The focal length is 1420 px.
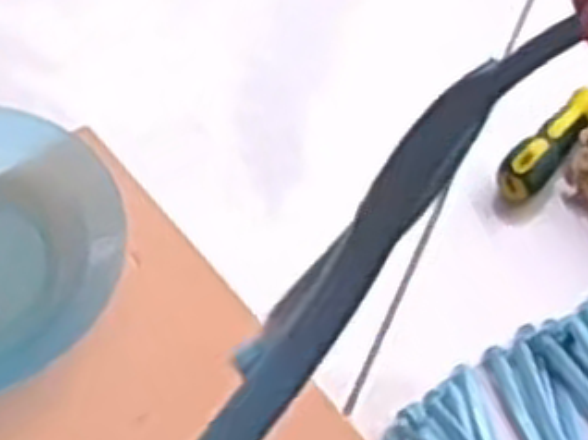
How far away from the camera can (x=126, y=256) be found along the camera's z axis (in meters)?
0.576

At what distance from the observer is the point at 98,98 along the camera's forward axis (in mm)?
1086

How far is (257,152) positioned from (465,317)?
31.3 centimetres

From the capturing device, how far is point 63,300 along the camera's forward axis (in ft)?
1.859

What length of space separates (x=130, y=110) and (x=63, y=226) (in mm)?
519

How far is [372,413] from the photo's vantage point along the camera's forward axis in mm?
803

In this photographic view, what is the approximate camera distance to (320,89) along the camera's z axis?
3.584ft

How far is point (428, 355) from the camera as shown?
32.35 inches

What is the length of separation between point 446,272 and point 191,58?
33.0 centimetres

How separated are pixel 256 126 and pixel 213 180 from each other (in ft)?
0.171

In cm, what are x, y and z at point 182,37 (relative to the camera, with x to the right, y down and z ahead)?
(-8.3, -13.6, 108.1)

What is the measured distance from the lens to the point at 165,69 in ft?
3.570

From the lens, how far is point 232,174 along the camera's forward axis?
3.601 feet

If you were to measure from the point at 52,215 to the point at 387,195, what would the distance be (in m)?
0.314

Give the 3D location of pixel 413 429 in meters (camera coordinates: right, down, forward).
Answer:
(0.066, 0.117, 0.785)

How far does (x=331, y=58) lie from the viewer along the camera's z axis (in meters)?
1.088

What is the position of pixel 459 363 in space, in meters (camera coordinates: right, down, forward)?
(0.095, 0.083, 0.816)

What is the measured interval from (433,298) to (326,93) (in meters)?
0.294
